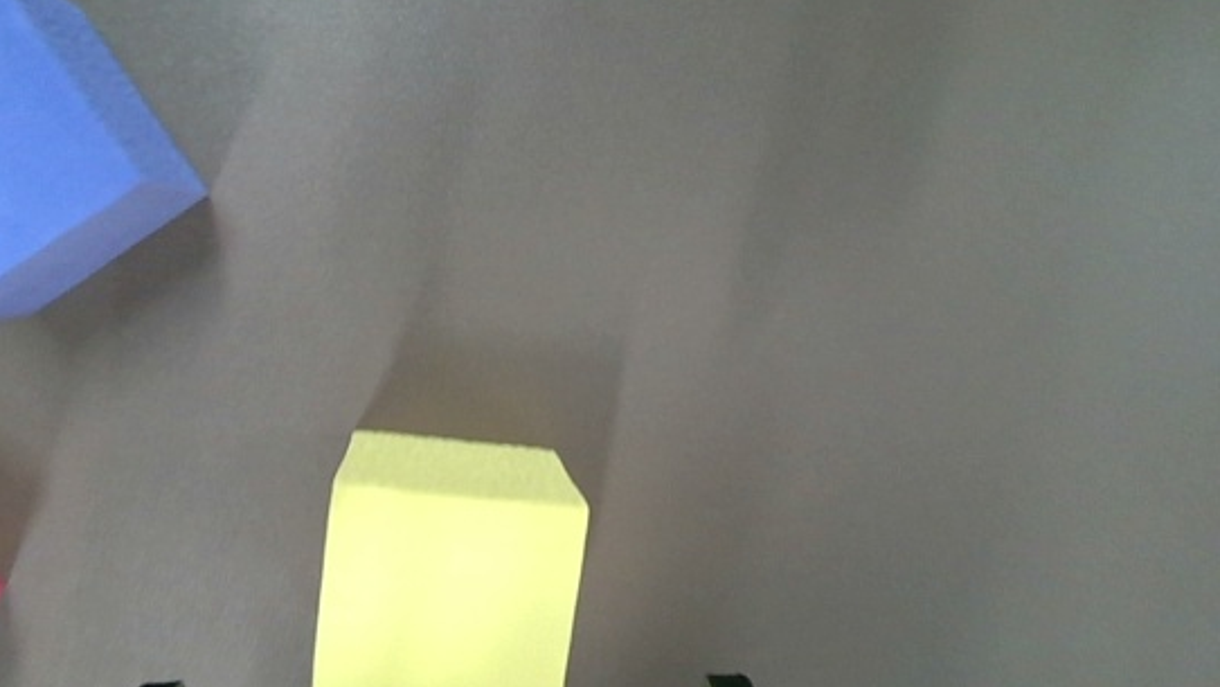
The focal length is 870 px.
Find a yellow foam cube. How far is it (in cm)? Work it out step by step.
Location: (458, 539)
Endpoints: (321, 581), (574, 607)
Size in pixels = √((574 - 321)² + (607 - 581)²) = 254 px
True size ≈ 5.9 cm
Depth = focal length × true size / size in pixels = 870 × 5.9 / 254 = 20.2 cm
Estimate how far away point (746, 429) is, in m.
0.27
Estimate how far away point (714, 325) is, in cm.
26.1
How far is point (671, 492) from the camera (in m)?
0.27
